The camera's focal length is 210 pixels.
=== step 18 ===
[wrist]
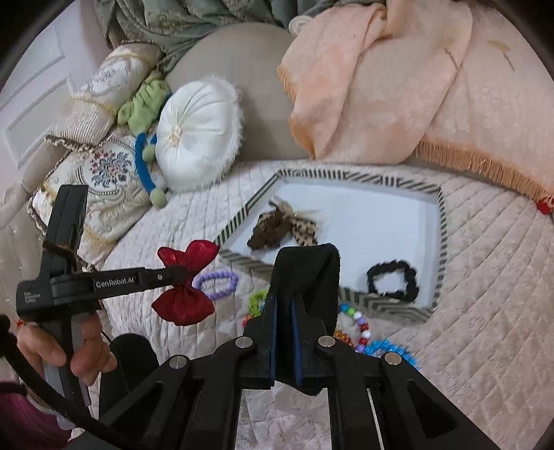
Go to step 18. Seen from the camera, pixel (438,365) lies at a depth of 149 millimetres.
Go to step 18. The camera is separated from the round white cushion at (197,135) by 503 millimetres.
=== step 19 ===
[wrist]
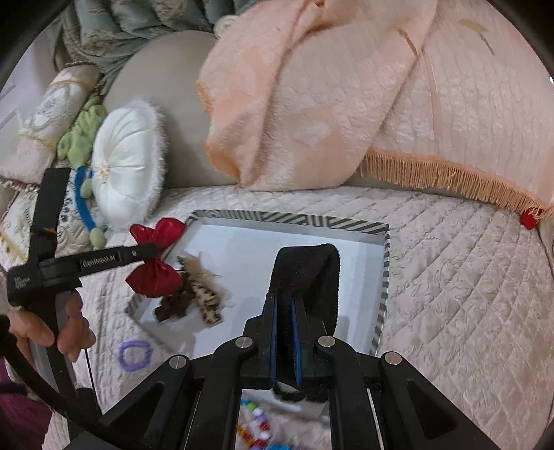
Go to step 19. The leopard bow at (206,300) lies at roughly 246 millimetres from the camera.
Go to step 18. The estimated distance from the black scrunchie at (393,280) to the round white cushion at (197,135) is 572 millimetres.
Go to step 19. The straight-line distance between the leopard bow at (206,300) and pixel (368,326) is 190 millimetres.
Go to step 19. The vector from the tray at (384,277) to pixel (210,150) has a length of 370 millimetres.
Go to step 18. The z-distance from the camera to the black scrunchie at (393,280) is 235 millimetres.
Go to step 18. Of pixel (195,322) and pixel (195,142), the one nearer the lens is pixel (195,322).
